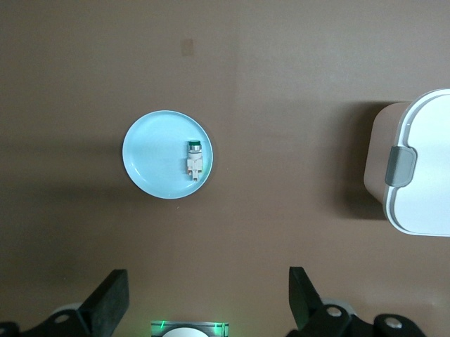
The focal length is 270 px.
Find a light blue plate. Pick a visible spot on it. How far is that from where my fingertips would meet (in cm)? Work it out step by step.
Where the fingertips would meet: at (210, 273), depth ≈ 16.4 cm
Light blue plate: at (155, 142), depth ≈ 56.5 cm
Ahead = object depth - fingertip depth = 56.5 - 16.4 = 40.1 cm
Right of the fingertips ≈ -13.8 cm
Down from the fingertips ≈ -12.2 cm
Total distance = √(ahead² + right² + down²) = √(40.1² + (-13.8)² + (-12.2)²) = 44.1 cm
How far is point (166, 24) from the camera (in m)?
0.510
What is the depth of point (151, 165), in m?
0.576
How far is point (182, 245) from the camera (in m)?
0.630
